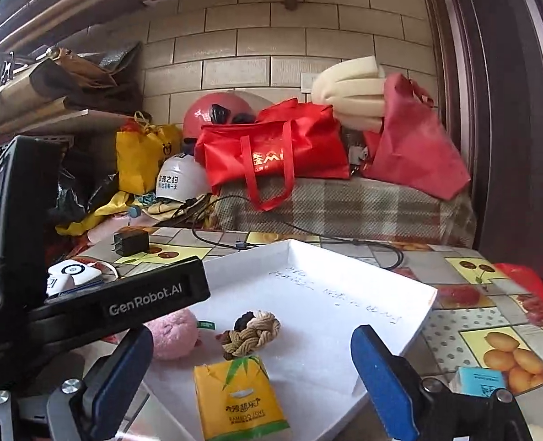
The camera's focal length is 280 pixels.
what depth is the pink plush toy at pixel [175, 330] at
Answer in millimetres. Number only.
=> 215
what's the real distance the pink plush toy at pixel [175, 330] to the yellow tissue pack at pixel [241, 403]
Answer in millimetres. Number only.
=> 91
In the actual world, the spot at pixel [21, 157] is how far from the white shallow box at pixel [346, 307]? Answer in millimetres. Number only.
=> 347
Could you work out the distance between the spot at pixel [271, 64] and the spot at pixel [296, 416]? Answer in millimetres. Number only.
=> 1119
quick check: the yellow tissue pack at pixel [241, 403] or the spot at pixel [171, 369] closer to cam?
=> yellow tissue pack at pixel [241, 403]
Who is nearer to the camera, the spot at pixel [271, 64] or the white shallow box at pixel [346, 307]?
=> white shallow box at pixel [346, 307]
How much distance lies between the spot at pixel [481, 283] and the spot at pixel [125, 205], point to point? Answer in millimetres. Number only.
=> 976
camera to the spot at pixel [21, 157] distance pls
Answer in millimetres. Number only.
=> 82
